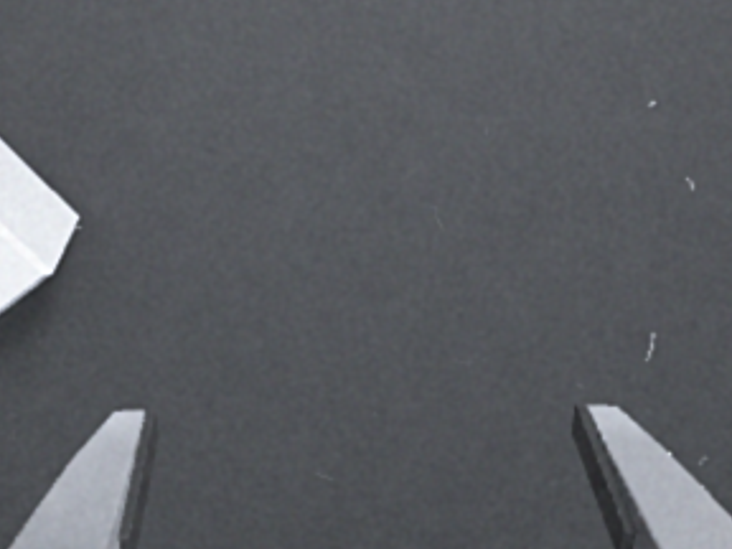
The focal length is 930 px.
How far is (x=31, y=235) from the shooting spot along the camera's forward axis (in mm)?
221

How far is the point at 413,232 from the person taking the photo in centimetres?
25.6

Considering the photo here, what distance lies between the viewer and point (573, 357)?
281 mm

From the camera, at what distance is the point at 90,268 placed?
0.255m
